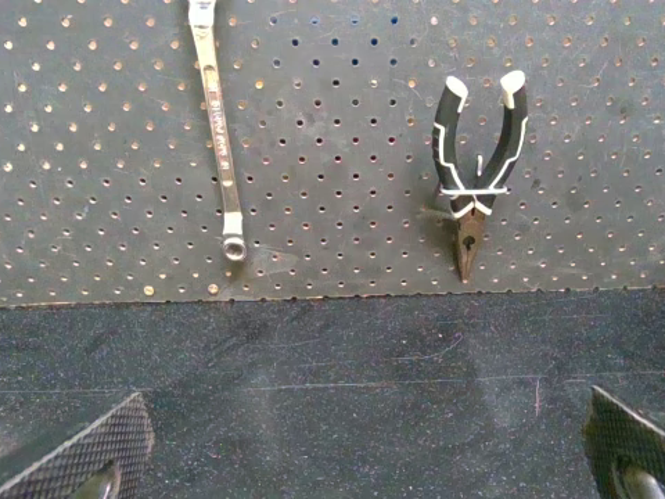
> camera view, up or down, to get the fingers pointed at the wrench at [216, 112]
Up
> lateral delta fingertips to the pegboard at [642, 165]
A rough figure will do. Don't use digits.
Right by eight inches
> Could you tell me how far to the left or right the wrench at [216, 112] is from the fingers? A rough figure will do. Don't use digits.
Left by four inches
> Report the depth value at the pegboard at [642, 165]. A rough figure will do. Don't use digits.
Thirteen inches
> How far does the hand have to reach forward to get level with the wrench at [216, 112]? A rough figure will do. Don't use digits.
Nine inches
